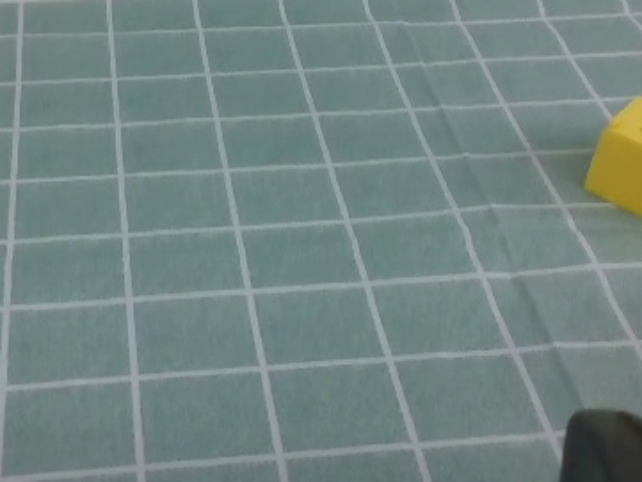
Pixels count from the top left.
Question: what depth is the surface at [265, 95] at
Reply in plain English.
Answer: The camera sees the surface at [265, 95] at a depth of 54.7 centimetres.

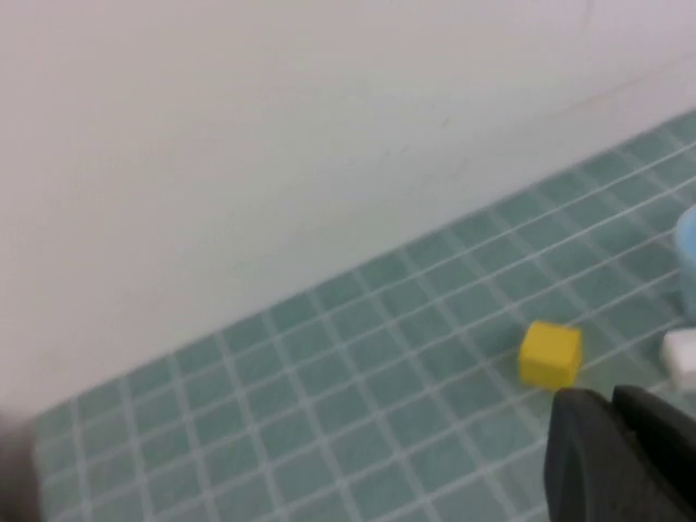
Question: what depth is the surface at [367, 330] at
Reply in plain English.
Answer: The camera sees the surface at [367, 330] at a depth of 58.8 centimetres.

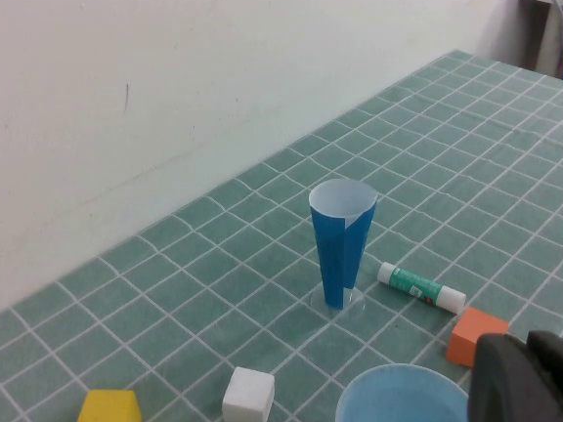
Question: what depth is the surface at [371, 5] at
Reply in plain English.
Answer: The camera sees the surface at [371, 5] at a depth of 83.9 centimetres.

